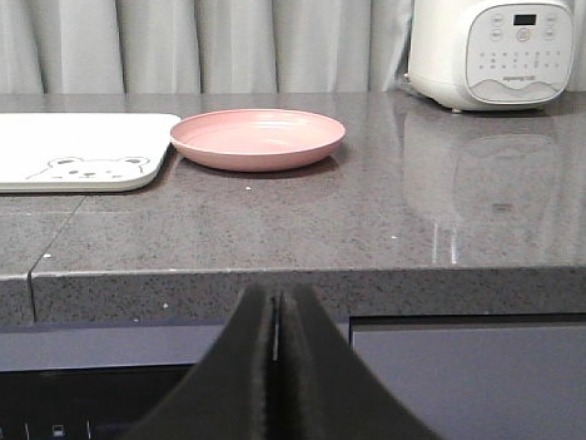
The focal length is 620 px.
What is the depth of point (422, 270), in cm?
44.5
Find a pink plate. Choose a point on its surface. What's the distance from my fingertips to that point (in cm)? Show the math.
Where the fingertips would meet: pixel (281, 329), depth ≈ 12.0 cm
Pink plate: pixel (258, 137), depth ≈ 74.3 cm
Forward = object depth − fingertip depth = 74.3 − 12.0 = 62.3 cm
Right of the fingertips ≈ -2.6 cm
Down from the fingertips ≈ -7.5 cm
Total distance = √(forward² + right² + down²) = √(62.3² + (-2.6)² + (-7.5)²) = 62.8 cm
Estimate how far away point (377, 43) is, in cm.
104.4
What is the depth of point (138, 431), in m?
0.070
